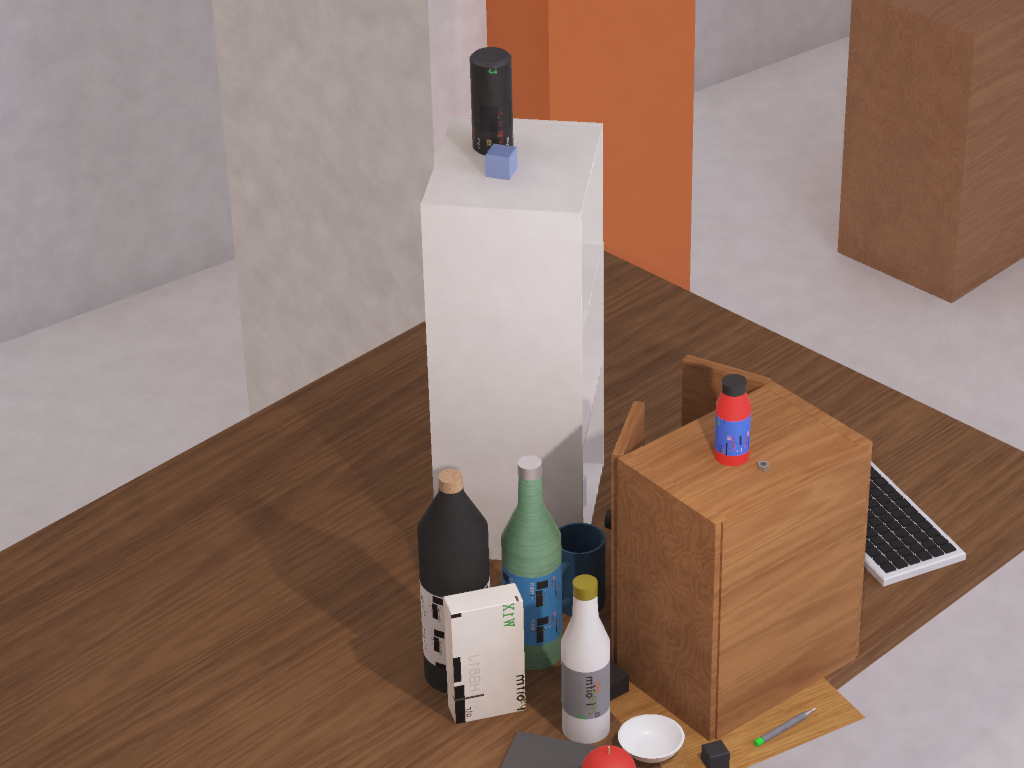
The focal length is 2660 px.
From this photo, how wide is the box near [485, 653], in meters?
Answer: Roughly 0.10 meters.
What's the z-distance of the bowl near [651, 737] from the camera, in meters?
Answer: Roughly 3.31 meters.
Tell me the distance between the camera and the cube near [501, 161]. Give it in meters.
Answer: Roughly 3.36 meters.
